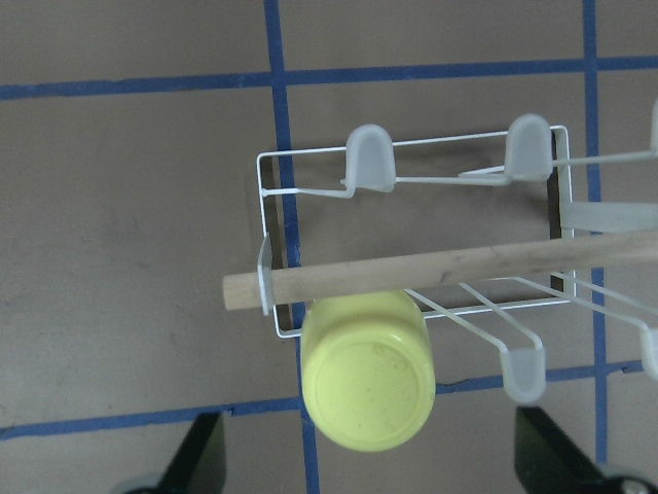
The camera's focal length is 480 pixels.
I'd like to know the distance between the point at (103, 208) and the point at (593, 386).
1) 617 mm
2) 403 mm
2
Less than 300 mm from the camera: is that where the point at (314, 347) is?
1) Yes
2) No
1
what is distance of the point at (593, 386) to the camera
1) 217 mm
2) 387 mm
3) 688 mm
2
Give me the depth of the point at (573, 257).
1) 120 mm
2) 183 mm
2
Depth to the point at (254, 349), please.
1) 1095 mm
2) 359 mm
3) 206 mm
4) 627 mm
2
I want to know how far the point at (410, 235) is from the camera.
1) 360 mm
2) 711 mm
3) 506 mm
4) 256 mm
1
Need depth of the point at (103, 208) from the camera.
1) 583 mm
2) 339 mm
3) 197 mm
2
